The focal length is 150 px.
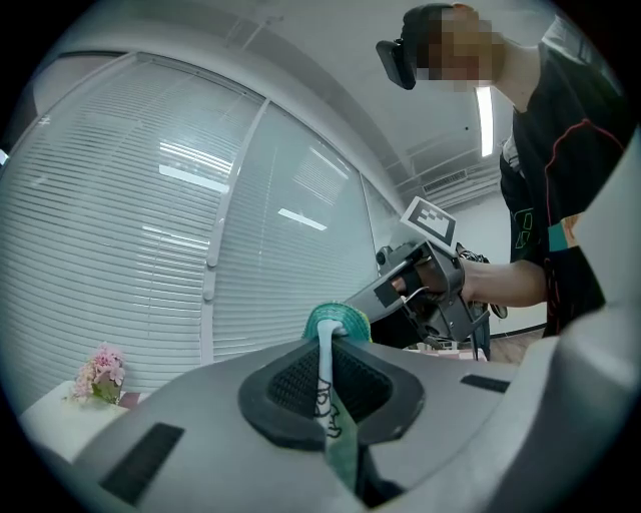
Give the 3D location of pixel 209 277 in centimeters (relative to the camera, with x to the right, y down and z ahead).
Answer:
(-32.3, 5.3, 37.6)

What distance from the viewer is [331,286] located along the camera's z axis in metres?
0.763

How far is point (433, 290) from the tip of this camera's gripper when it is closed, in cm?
10.7

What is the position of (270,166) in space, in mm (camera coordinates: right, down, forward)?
(-255, -459, 666)

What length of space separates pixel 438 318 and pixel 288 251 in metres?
0.579

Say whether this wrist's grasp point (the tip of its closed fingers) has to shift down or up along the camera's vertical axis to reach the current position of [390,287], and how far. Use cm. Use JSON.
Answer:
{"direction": "up", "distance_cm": 2.8}

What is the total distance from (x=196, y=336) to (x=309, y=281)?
1.556 feet

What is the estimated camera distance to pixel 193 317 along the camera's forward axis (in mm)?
332

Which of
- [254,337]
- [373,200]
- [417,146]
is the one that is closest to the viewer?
[254,337]

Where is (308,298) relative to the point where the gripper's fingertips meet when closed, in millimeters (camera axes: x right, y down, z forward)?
(-66, 120, 542)

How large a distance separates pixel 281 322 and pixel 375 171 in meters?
2.181

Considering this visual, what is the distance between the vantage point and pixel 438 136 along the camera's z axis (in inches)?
66.63

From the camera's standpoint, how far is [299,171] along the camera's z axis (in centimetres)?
81.2

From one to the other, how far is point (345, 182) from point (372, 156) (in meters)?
1.434

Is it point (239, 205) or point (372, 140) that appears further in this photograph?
point (372, 140)

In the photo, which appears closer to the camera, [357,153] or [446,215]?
[446,215]

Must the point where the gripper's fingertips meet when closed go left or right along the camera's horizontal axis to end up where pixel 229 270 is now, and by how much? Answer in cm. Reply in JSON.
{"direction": "left", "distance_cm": 30.9}

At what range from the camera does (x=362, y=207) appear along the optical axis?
4.147 feet

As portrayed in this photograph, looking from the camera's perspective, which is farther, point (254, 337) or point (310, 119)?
point (310, 119)

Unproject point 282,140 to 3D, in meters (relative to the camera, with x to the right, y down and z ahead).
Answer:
(-0.240, -0.723, 0.773)

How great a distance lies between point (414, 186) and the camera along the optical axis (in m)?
2.724

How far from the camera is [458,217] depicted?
94.63 inches

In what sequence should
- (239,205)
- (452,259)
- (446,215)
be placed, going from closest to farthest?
1. (452,259)
2. (446,215)
3. (239,205)

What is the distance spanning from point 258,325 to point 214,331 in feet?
0.478

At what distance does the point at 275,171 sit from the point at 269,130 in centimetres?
33.2

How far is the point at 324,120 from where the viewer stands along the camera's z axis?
1.216 metres

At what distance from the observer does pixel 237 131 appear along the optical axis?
560 millimetres
